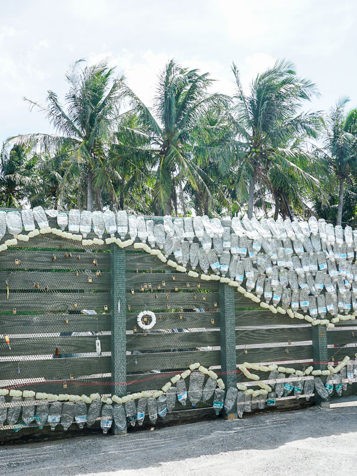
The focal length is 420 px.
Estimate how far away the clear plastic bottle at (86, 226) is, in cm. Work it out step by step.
Endpoints: (86, 210), (85, 238)
Actual size ≈ 24.0 cm
Apparent size = √((86 − 85)² + (238 − 210)²) = 28 px
Depth = focal length × actual size / apparent size = 420 × 24.0 / 28 = 360.0 cm
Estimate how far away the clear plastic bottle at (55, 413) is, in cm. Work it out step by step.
Endpoints: (56, 401), (52, 429)
Actual size ≈ 23.5 cm
Apparent size = √((56 − 52)² + (429 − 401)²) = 28 px
Depth = focal length × actual size / apparent size = 420 × 23.5 / 28 = 352.5 cm
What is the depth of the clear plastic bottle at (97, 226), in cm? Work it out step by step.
Endpoints: (97, 210), (99, 238)
Actual size ≈ 23.8 cm
Apparent size = √((99 − 97)² + (238 − 210)²) = 28 px
Depth = focal length × actual size / apparent size = 420 × 23.8 / 28 = 357.0 cm
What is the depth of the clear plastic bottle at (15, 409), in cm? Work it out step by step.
Endpoints: (17, 396), (11, 425)
Actual size ≈ 23.4 cm
Apparent size = √((17 − 11)² + (425 − 396)²) = 30 px
Depth = focal length × actual size / apparent size = 420 × 23.4 / 30 = 327.6 cm
